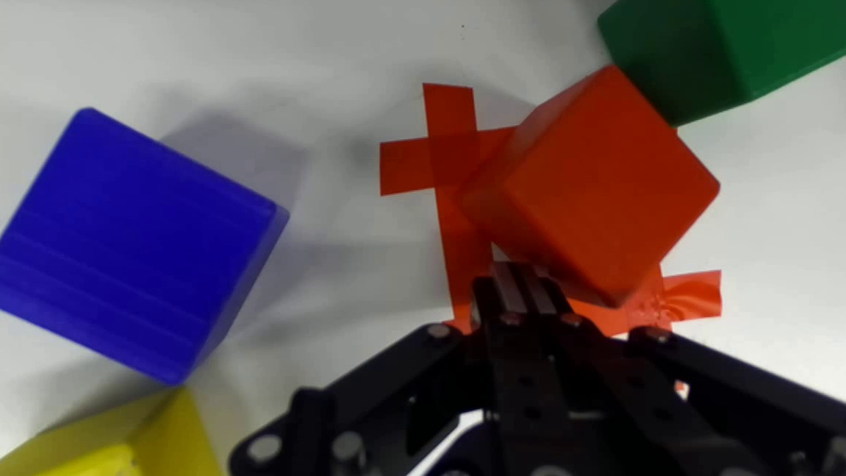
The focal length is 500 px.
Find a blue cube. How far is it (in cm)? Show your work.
Position in the image: (125, 262)
Opposite edges: (82, 344), (180, 155)
Size in the image = sqrt((180 - 82)**2 + (344 - 155)**2) = 213 px
Actual size ~ 4.8 cm
Distance from the camera = focal length * actual size / size in the image = 500 * 4.8 / 213 = 11.3 cm
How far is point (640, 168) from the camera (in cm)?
13.4
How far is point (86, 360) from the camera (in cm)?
15.9
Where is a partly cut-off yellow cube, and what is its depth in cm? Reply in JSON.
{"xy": [128, 455], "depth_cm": 11.5}
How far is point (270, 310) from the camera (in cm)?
16.9
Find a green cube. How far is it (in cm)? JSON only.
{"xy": [717, 34], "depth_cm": 14.5}
